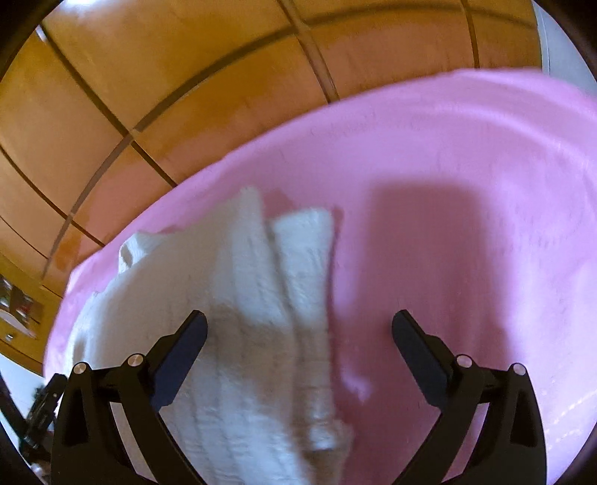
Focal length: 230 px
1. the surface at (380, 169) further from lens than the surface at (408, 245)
yes
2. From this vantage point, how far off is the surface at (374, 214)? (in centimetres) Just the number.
17.3
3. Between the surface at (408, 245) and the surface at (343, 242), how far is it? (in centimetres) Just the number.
4.9
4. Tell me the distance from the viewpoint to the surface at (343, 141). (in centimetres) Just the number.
25.5
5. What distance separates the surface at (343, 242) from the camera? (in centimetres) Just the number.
17.0
